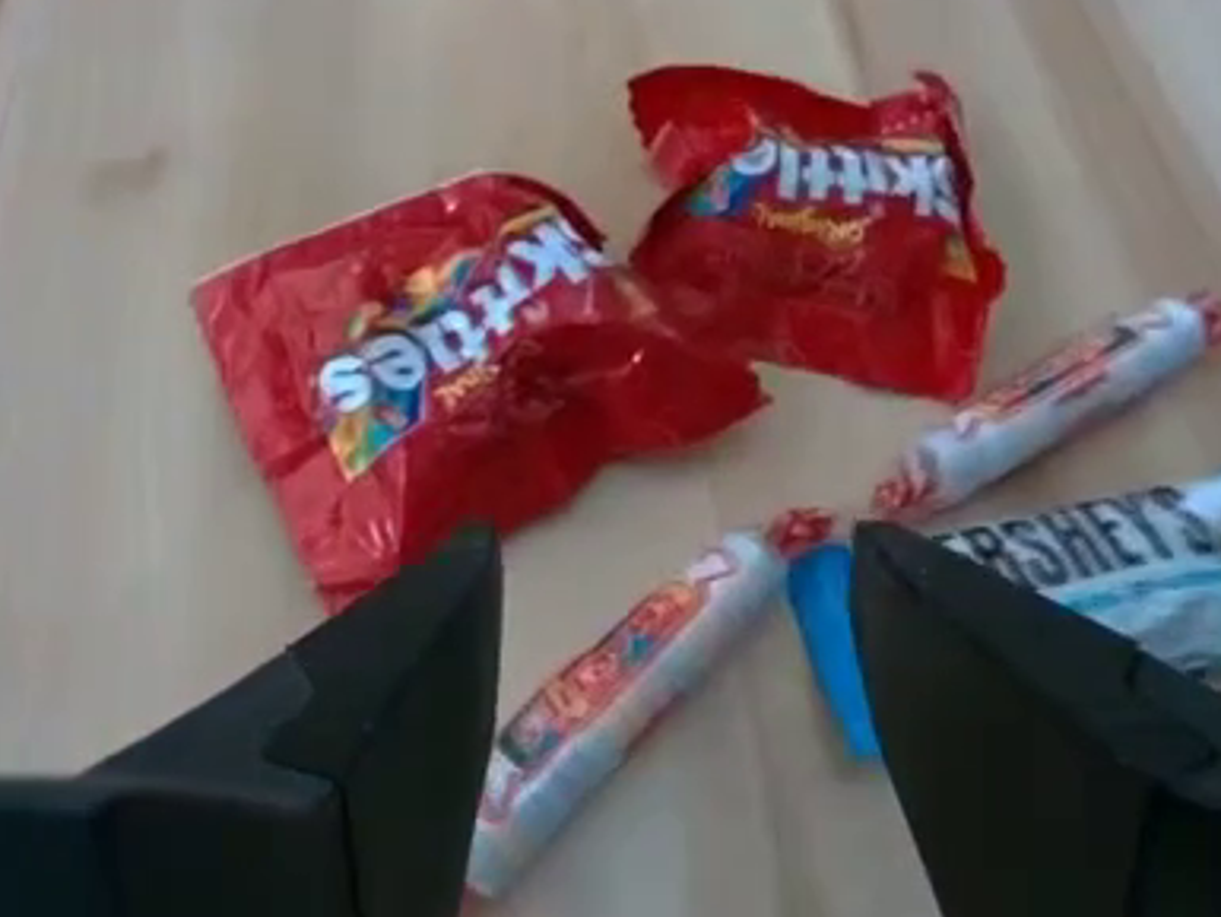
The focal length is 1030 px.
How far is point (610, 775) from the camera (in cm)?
14.6
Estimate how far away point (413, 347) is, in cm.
16.4
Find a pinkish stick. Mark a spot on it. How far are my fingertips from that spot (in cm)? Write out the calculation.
Where the fingertips would meet: at (681, 563), depth ~ 11.0 cm
Pinkish stick: at (626, 677), depth ~ 14.6 cm
Forward = object depth - fingertip depth = 14.6 - 11.0 = 3.6 cm
Right of the fingertips ~ -0.4 cm
Down from the fingertips ~ 2.3 cm
Straight-line distance = sqrt(forward**2 + right**2 + down**2) = sqrt(3.6**2 + (-0.4)**2 + 2.3**2) = 4.3 cm
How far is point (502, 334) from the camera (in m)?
0.161
